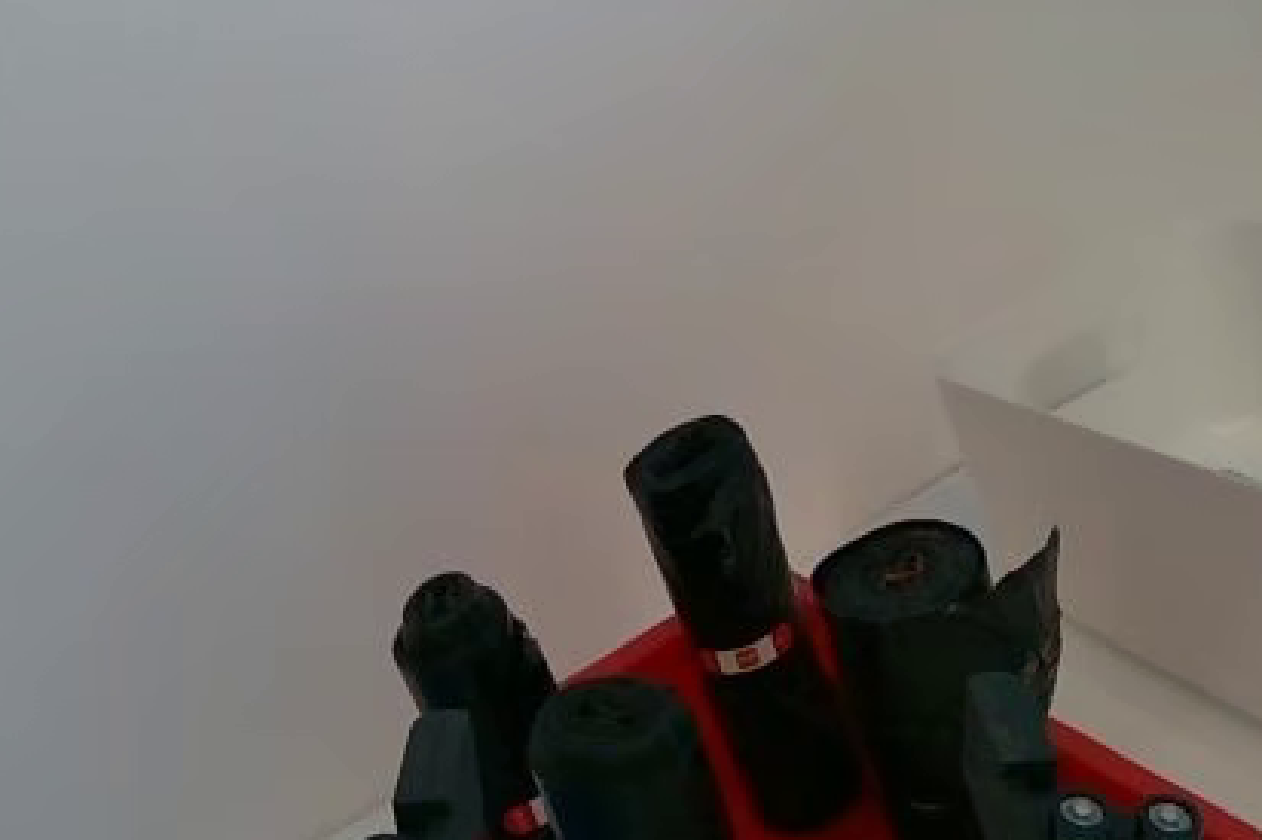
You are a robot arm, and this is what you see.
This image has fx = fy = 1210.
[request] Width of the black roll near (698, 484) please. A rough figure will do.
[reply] 4 centimetres.
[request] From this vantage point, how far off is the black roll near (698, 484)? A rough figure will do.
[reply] 39 centimetres.
